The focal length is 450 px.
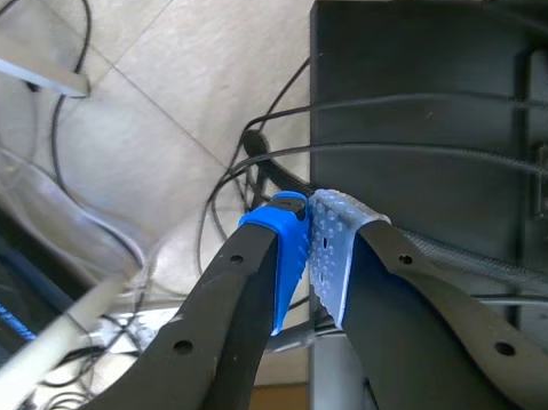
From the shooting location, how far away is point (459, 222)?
0.352 metres

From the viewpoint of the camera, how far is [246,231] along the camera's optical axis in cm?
10.1

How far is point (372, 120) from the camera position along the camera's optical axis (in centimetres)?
33.9

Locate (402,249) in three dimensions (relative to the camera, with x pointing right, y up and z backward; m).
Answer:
(0.026, -0.009, -0.091)

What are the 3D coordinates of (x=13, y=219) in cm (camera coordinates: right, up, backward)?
(-47.5, -2.7, -81.2)

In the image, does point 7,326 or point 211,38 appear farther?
point 211,38

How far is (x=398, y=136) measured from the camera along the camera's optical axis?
13.45 inches

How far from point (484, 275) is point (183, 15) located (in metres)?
0.694

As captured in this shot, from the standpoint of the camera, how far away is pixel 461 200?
34.9 centimetres

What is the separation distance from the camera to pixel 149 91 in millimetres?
815

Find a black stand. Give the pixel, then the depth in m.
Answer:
(417, 160), 0.344 m

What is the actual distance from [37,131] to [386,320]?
2.855ft

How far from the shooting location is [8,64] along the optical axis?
542 millimetres

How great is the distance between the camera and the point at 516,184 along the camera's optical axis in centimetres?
34.7

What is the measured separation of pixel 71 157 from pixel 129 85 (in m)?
0.172

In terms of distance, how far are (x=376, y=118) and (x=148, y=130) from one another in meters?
0.580

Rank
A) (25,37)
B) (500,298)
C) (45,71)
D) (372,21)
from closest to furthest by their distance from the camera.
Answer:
(500,298)
(372,21)
(45,71)
(25,37)

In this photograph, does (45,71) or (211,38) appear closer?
(45,71)
